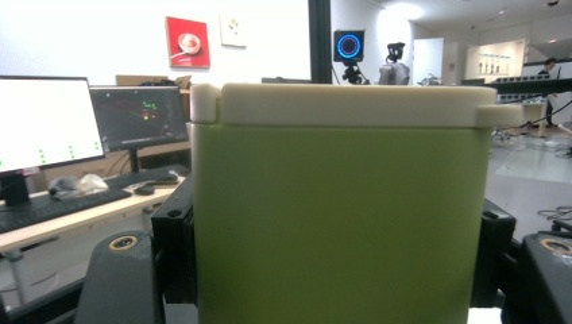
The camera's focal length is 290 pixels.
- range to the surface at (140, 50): 2.76 metres.
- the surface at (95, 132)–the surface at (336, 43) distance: 1.12 metres.
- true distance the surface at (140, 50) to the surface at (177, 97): 1.52 metres.
